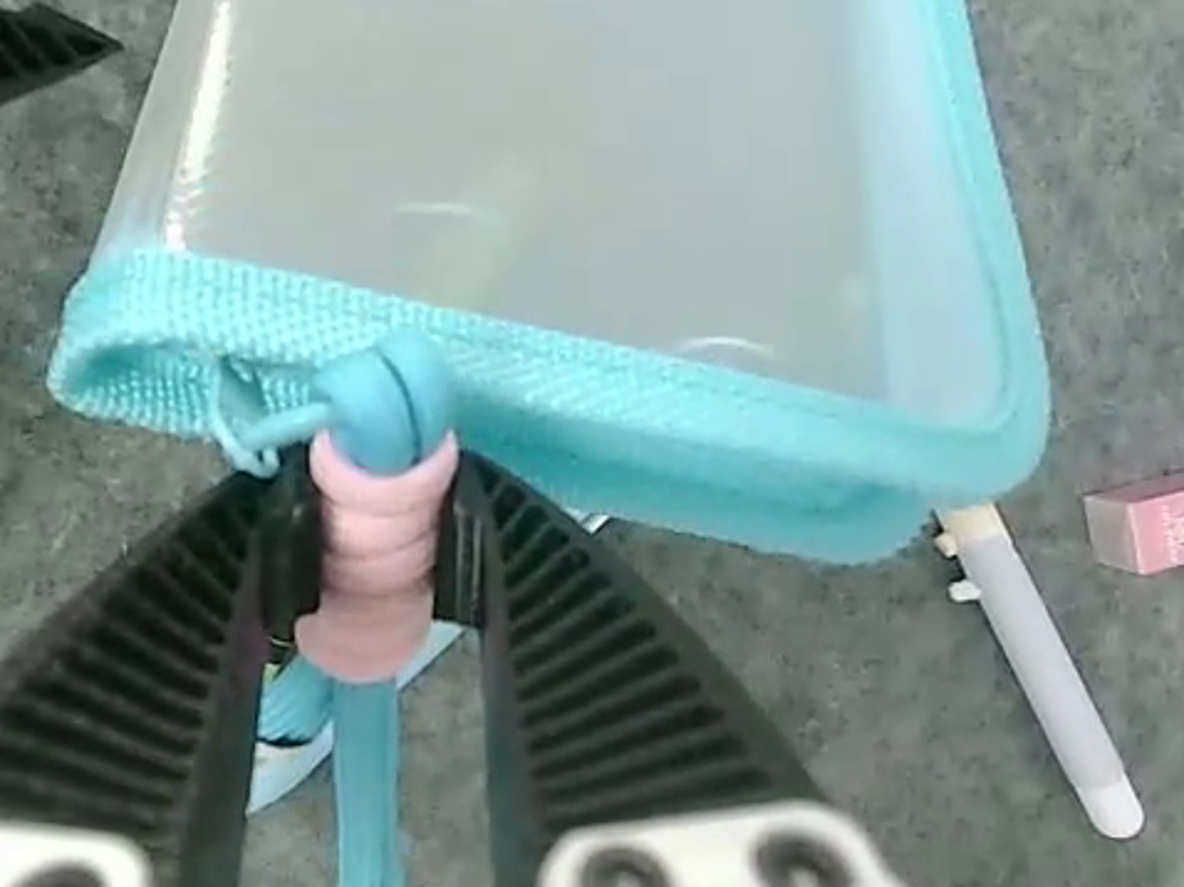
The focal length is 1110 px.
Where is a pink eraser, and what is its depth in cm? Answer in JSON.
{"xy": [1155, 516], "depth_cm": 24.8}
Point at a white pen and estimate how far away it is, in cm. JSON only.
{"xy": [1039, 655], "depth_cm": 25.0}
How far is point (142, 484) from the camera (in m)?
0.233
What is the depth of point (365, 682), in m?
0.131
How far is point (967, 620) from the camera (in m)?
0.257
